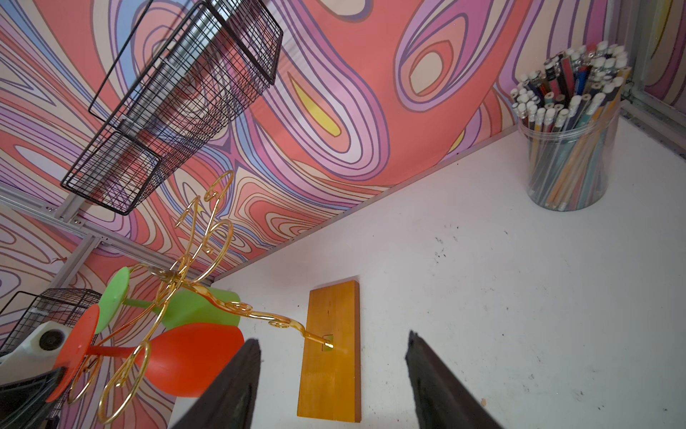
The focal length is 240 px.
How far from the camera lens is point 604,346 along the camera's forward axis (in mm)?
264

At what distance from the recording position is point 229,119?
1.638ft

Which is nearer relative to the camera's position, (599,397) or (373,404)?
(599,397)

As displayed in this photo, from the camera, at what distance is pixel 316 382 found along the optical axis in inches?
16.86

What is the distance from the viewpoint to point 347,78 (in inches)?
17.20

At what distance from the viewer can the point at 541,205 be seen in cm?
36.4

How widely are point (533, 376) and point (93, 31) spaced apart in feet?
2.598

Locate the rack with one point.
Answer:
(181, 275)

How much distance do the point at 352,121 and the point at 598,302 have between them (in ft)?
1.446

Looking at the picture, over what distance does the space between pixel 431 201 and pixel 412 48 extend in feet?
0.864

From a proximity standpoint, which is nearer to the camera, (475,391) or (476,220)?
(475,391)

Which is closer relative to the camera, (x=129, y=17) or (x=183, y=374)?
(x=183, y=374)

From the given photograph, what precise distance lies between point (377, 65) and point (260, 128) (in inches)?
10.23

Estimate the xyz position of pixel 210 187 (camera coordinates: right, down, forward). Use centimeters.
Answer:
(-29.4, -6.3, 59.7)

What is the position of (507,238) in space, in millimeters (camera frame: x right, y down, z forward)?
(280, 37, 375)

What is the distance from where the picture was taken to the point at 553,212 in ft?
1.166

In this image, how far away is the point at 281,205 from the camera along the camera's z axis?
669 mm

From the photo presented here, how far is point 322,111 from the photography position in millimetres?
481
